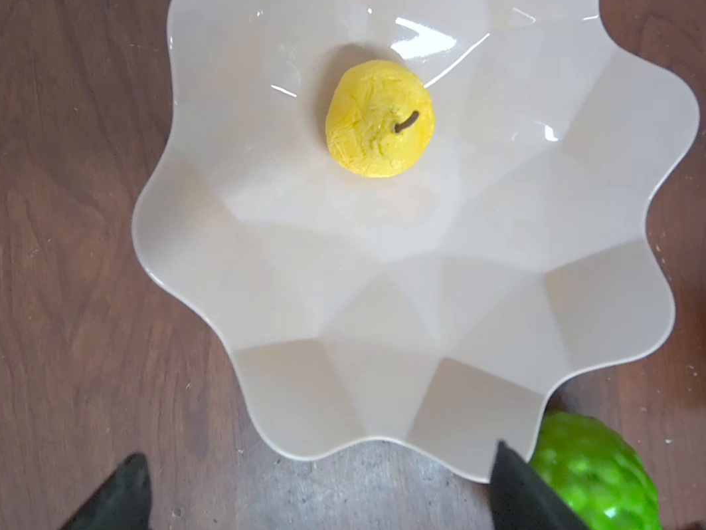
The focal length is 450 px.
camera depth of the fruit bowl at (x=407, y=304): 25 centimetres
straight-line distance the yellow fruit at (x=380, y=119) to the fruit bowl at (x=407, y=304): 10 centimetres
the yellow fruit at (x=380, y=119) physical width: 5 centimetres
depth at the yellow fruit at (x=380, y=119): 21 centimetres
